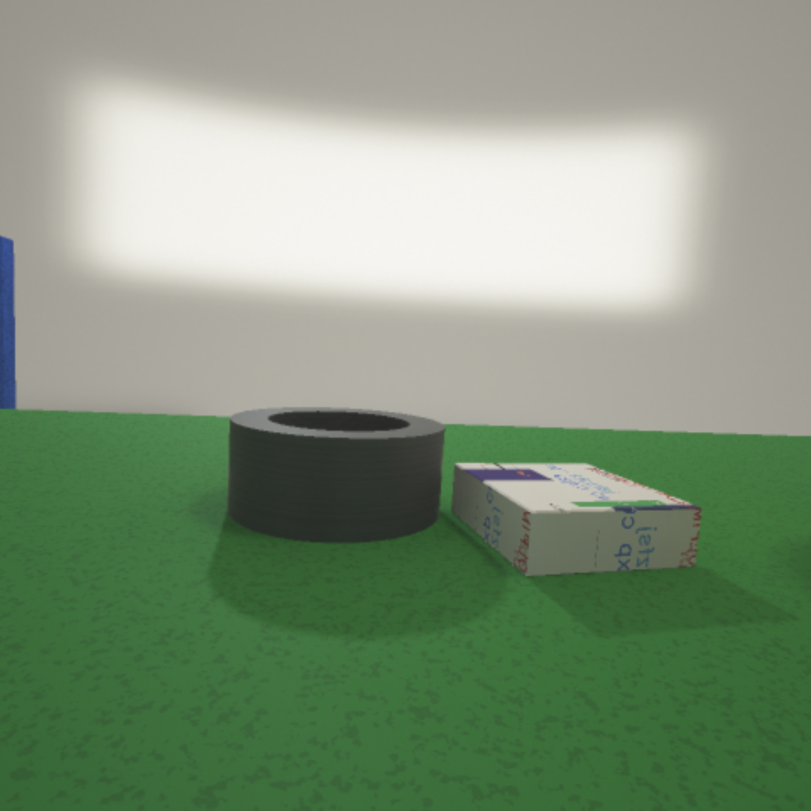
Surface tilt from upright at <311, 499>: 0°
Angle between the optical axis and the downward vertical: 84°
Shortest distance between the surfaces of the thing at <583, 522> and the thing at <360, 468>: 7 millimetres
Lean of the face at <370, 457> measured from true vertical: 0°
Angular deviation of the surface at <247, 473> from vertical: 0°
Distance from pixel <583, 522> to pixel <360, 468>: 97 millimetres
